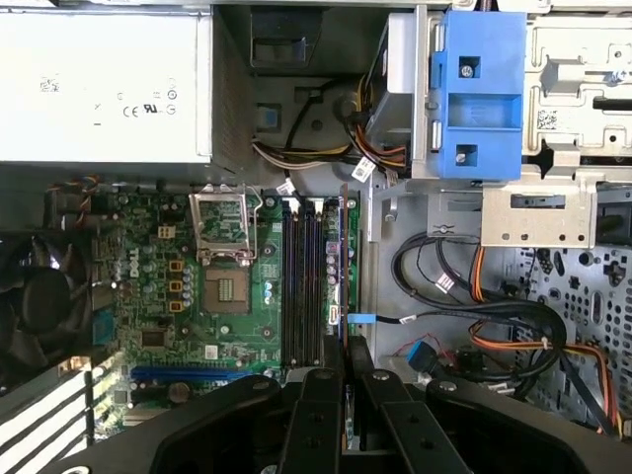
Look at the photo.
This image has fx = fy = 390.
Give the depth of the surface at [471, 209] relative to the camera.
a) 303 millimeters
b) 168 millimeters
a
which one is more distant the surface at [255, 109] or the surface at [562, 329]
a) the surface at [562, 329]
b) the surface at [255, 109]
b
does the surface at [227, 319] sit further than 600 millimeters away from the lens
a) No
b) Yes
a
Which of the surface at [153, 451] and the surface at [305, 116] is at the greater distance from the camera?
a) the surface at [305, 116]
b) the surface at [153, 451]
a
